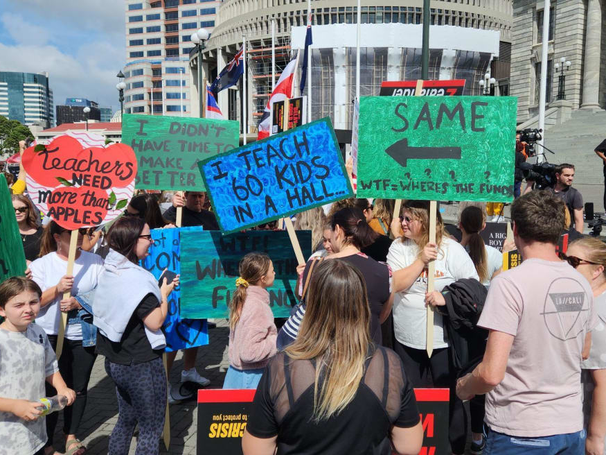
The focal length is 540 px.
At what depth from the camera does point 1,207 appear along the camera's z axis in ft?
10.7

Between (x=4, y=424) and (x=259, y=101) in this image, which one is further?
(x=259, y=101)

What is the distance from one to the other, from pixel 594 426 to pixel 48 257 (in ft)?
12.1

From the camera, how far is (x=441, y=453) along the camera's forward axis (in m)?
3.07

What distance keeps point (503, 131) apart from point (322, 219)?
2.41 metres

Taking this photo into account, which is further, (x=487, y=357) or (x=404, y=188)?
(x=404, y=188)

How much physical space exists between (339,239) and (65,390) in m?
1.86

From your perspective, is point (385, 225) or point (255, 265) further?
point (385, 225)

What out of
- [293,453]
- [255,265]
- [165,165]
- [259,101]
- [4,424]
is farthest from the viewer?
[259,101]

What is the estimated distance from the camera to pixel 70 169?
13.5ft

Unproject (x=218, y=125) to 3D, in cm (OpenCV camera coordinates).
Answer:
(-83, -100, 525)

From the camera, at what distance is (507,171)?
3.56m

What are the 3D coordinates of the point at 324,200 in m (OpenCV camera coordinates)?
(0.15, -0.19, 3.69)

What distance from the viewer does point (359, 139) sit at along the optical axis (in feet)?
12.1

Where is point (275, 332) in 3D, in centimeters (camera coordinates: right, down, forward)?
(-18, 67, 344)

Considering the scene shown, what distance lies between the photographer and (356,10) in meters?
62.4

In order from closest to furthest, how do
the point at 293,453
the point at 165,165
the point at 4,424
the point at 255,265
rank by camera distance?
the point at 293,453 → the point at 4,424 → the point at 255,265 → the point at 165,165

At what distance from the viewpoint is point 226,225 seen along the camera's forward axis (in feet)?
12.4

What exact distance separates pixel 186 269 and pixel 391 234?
2293 millimetres

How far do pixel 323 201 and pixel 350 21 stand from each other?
61648 millimetres

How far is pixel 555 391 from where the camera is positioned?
7.63ft

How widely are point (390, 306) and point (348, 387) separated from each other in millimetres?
1692

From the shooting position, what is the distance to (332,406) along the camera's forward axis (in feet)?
5.95
